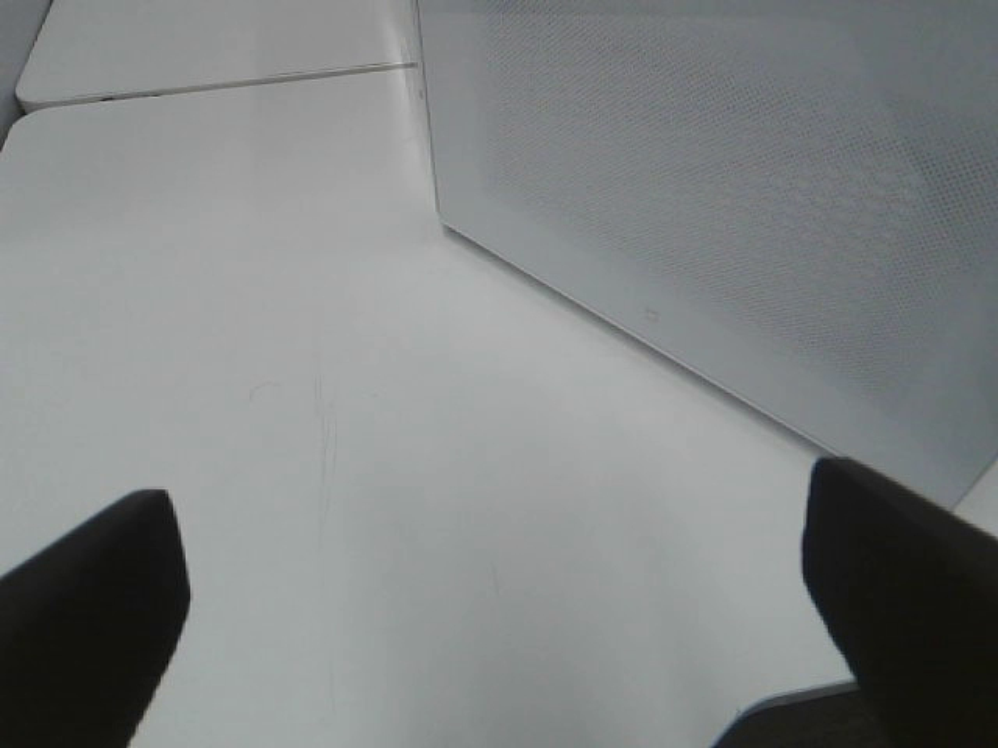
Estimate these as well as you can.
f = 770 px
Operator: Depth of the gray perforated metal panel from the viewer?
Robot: 31.9 cm
